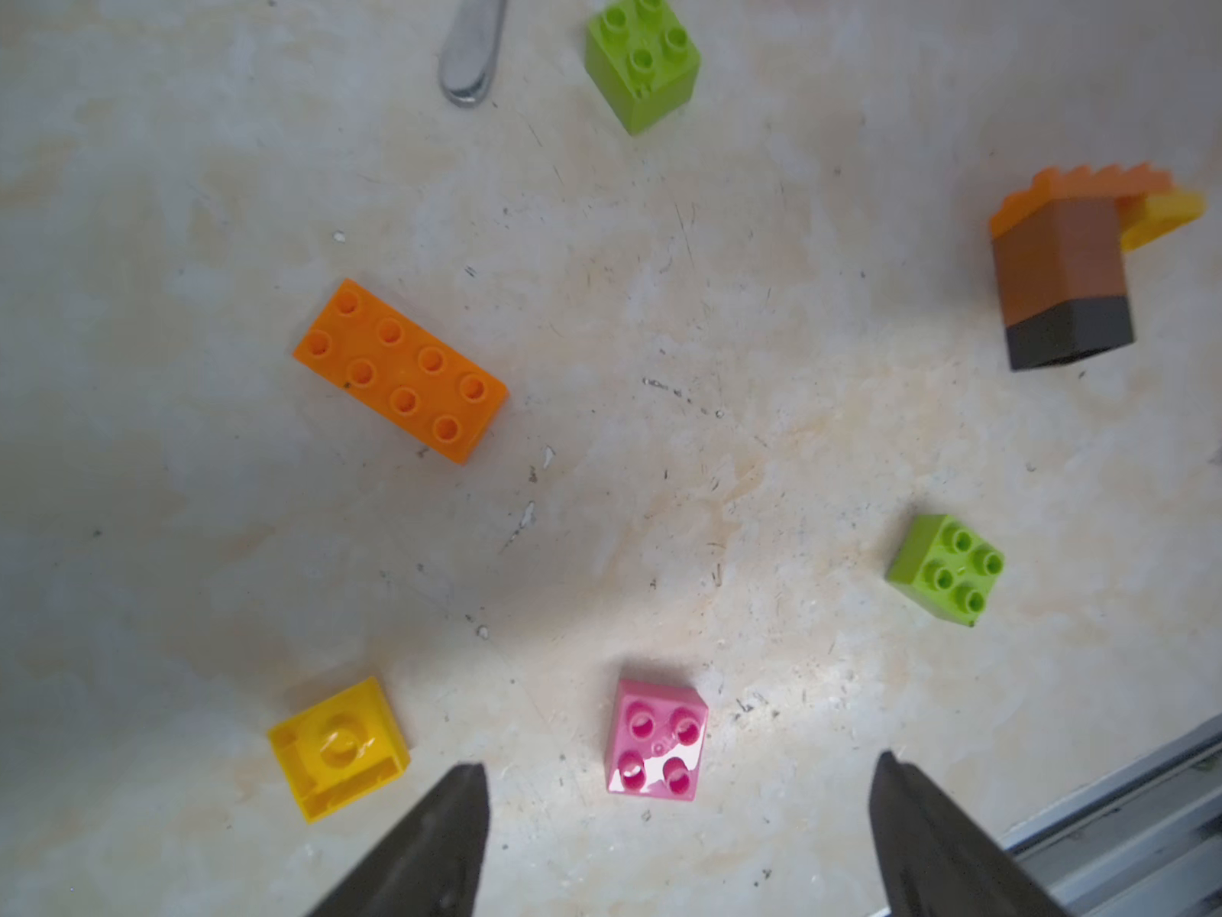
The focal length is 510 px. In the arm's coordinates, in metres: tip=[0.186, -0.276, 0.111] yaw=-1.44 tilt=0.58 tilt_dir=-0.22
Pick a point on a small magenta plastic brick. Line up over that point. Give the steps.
Small magenta plastic brick: at (657, 733)
Going straight down, the gripper lands at: (610, 649)
Error right in the image ~ 0.014 m
Error up in the image ~ -0.023 m
Image right, in the arm's axes = (cos(yaw), sin(yaw)) = (cos(-1.44), sin(-1.44)) = (0.130, -0.991)
Image up, in the arm's axes = (-sin(yaw), cos(yaw)) = (0.991, 0.130)
Move = error right * image right + error up * image up = 0.014 * (0.130, -0.991) + (-0.023) * (0.991, 0.130) = (-0.021, -0.017) m
Target = tip + move = (0.186, -0.276) + (-0.021, -0.017) = (0.165, -0.293) m
Distance to move = sqrt((-0.021)**2 + (-0.017)**2) = 0.027 m
Already lined up (within 0.02 m)? 0.027 >= 0.02, so no
